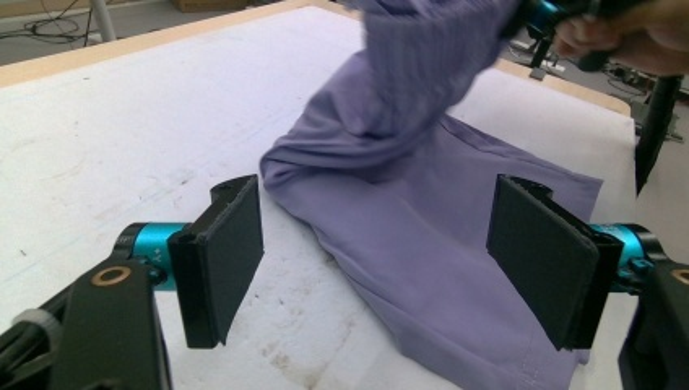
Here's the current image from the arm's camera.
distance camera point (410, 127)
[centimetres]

I'd estimate 24.9 cm.

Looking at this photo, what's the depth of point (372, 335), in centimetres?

Looks like 18.6 cm.

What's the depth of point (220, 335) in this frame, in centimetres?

Approximately 7.8 cm.

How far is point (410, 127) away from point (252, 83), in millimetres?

That's roughly 200 mm.

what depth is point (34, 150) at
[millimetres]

Looks like 255 mm.

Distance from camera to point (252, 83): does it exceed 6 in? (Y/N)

Y.

